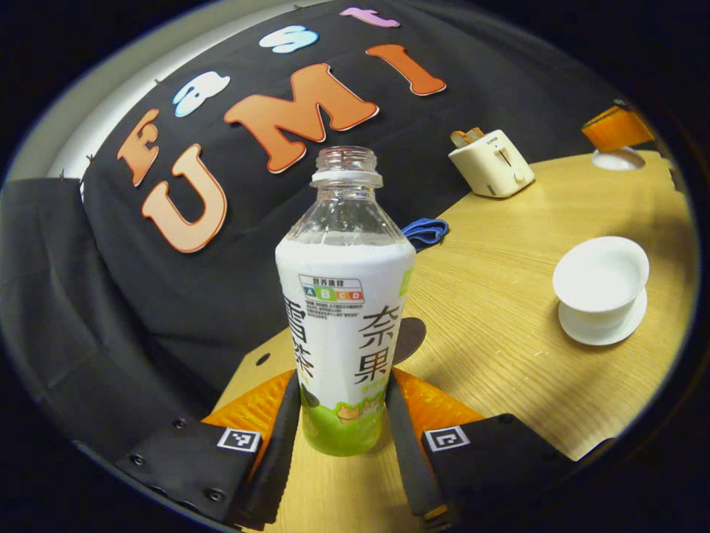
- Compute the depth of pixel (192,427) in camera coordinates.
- 5.4 cm from the camera.
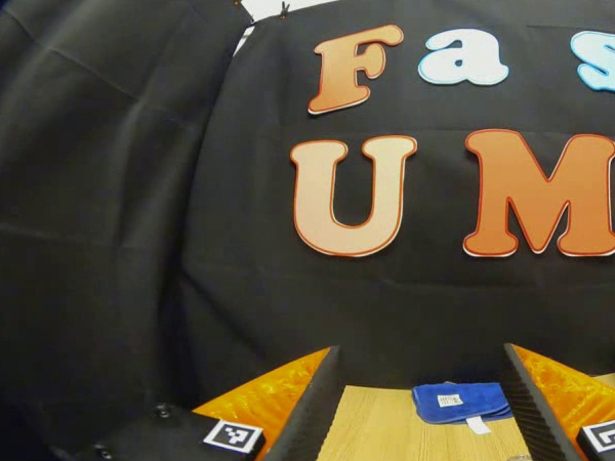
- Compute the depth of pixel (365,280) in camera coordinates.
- 68.4 cm from the camera.
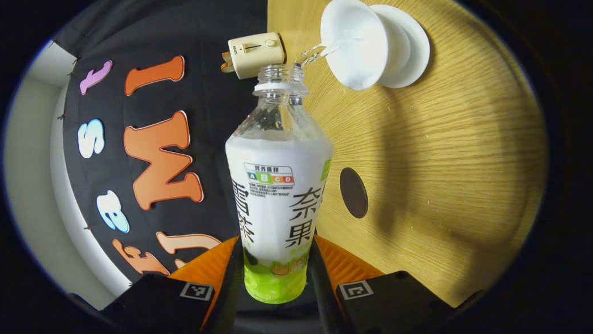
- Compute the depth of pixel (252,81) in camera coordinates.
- 61.7 cm from the camera.
